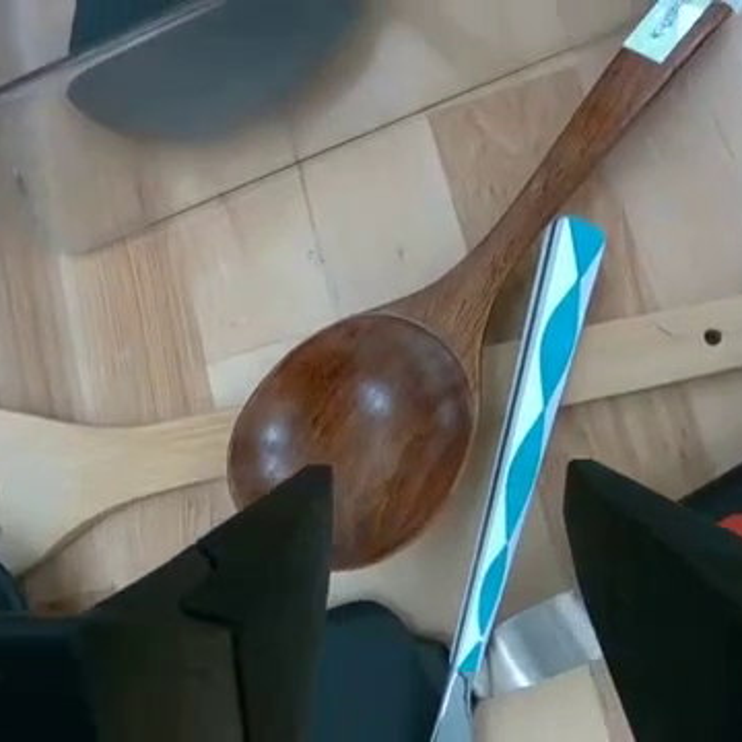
### Distance between end-effector fingertips and the dark wooden spoon at x=363, y=429?
54 mm

### How far are the gripper fingertips from the pale slotted spatula at x=3, y=477?
169 mm

